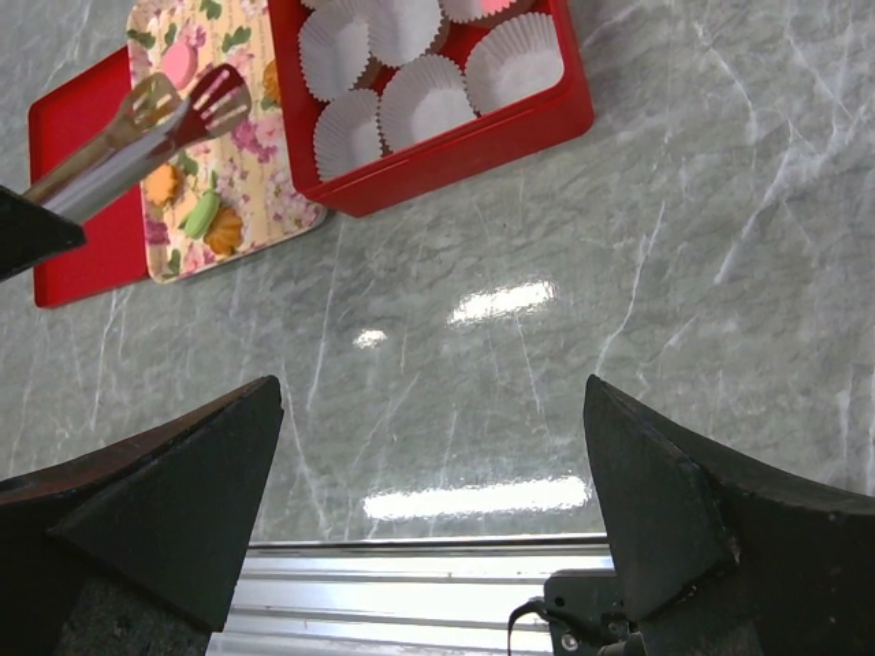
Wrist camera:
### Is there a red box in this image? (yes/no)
yes

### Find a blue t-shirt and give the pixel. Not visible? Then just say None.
None

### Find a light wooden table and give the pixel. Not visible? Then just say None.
None

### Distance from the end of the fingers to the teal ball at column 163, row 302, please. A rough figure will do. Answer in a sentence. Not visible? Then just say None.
None

